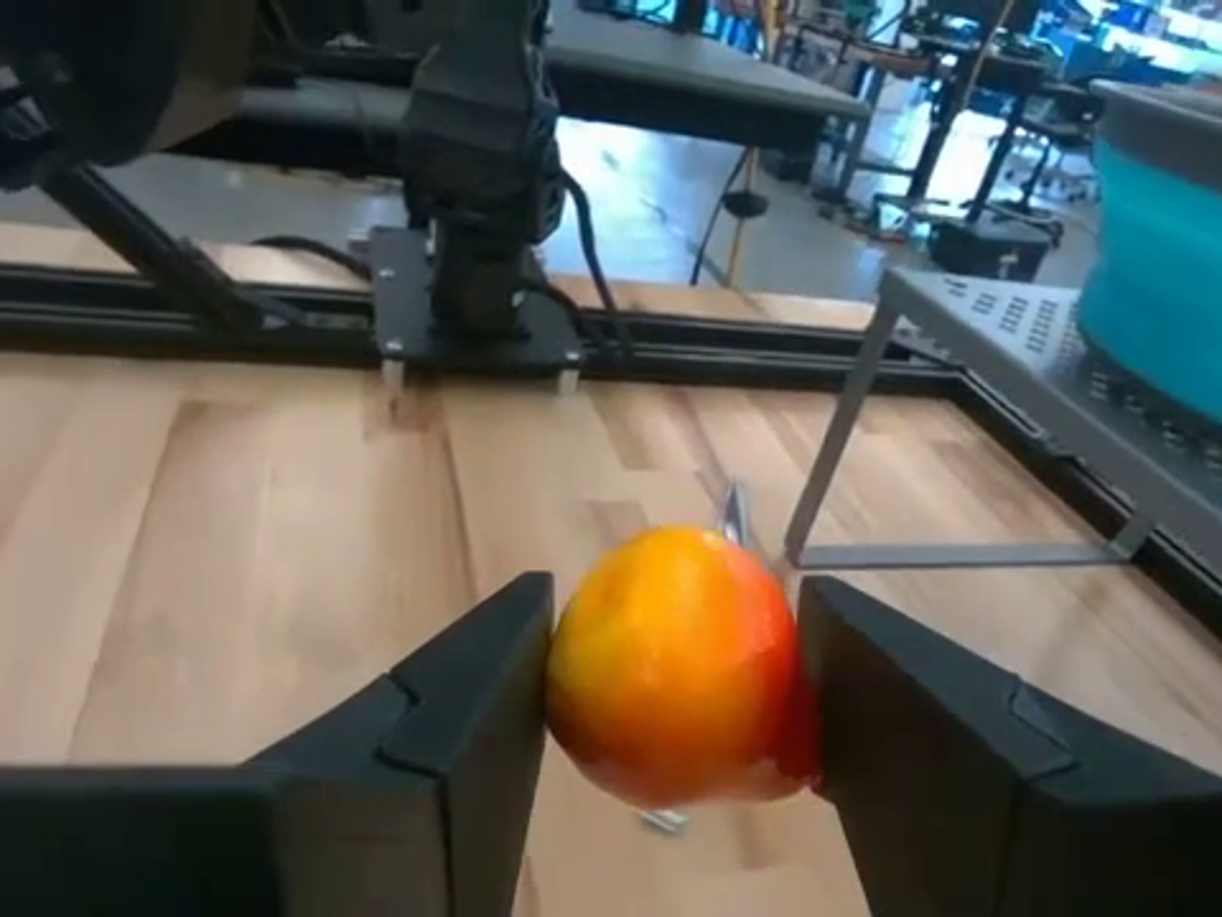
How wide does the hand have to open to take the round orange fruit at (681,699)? around 2.7 cm
